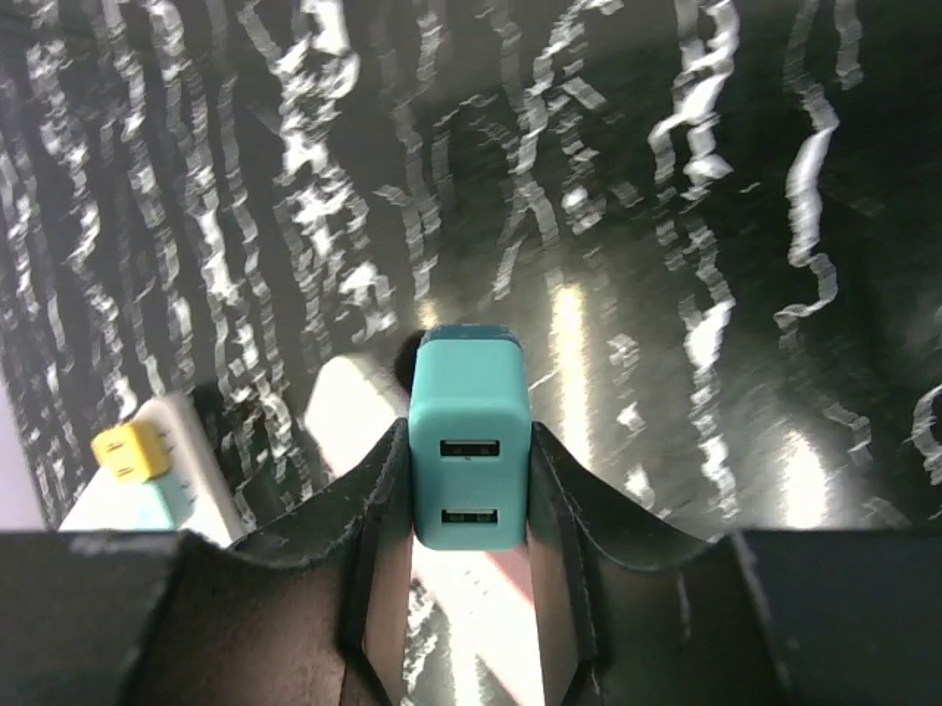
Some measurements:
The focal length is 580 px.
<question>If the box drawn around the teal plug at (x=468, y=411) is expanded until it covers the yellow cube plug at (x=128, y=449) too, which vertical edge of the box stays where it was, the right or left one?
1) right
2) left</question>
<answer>1) right</answer>
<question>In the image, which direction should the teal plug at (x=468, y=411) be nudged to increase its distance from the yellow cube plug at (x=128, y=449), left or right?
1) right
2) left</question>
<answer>1) right</answer>
